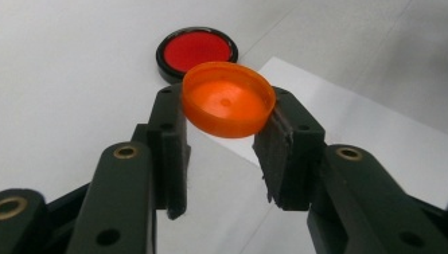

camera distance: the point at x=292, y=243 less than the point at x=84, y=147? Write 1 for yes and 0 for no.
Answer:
1
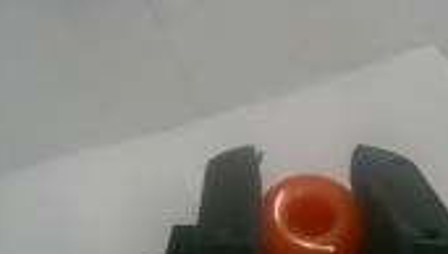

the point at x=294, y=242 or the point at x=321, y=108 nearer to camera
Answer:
the point at x=294, y=242
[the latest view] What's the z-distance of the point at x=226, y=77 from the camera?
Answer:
6.2 inches
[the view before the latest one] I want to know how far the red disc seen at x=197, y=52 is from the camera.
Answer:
9.7 inches
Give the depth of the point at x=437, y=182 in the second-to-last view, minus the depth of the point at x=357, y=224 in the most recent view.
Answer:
4.4 inches
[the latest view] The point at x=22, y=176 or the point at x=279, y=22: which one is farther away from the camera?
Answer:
the point at x=279, y=22
